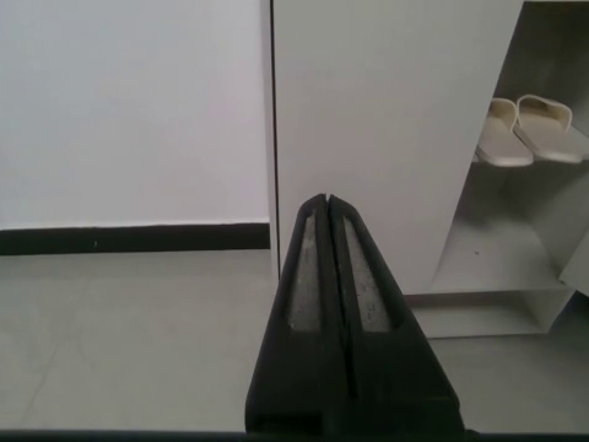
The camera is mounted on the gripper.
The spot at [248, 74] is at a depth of 65.6 centimetres.
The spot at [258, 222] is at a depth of 84.3 centimetres.
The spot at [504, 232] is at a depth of 72.3 centimetres.
